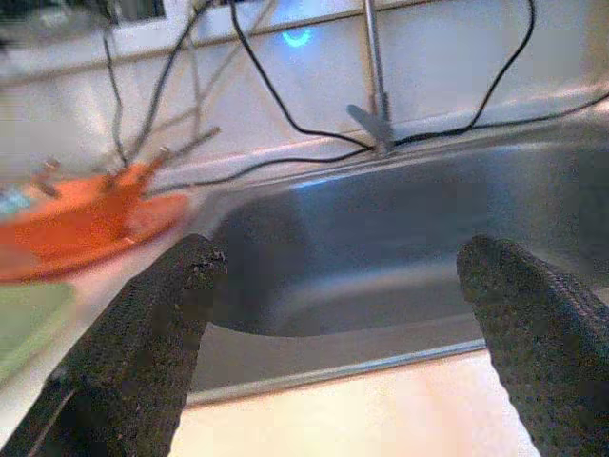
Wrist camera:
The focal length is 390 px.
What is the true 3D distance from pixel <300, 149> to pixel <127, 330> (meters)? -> Roughly 0.543 m in a straight line.
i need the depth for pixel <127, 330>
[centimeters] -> Maybe 6.4 cm.
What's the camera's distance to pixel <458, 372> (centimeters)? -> Close to 15.0 cm.
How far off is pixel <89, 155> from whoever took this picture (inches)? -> Approximately 22.7 in.
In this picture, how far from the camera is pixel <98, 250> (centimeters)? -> Looks like 38.5 cm.
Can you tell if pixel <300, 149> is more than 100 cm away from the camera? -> No
